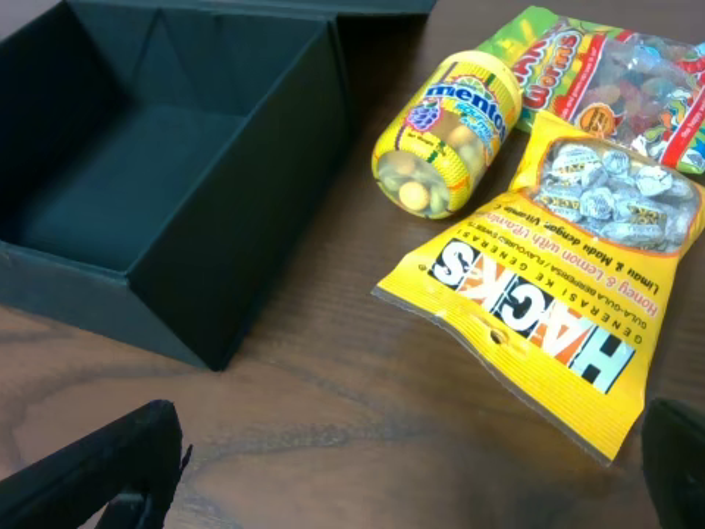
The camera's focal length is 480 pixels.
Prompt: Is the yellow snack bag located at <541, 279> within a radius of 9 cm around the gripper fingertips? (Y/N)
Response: N

